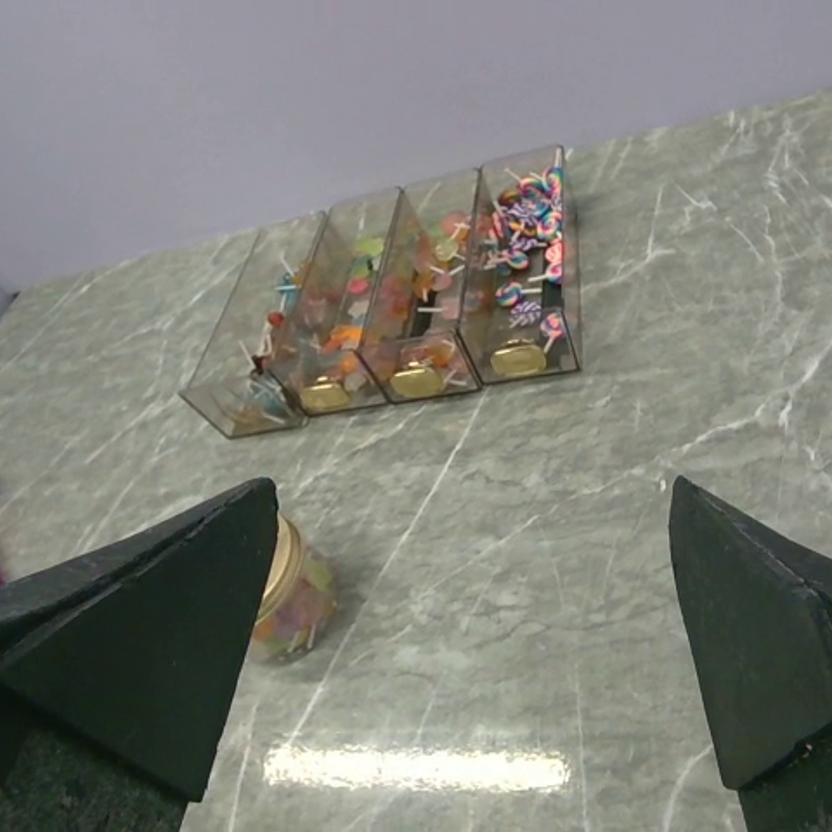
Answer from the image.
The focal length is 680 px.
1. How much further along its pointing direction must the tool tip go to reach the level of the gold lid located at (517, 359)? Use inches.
11 inches
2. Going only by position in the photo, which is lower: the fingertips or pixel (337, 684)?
pixel (337, 684)
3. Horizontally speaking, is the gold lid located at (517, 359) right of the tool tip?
yep
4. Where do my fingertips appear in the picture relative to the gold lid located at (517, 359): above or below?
below
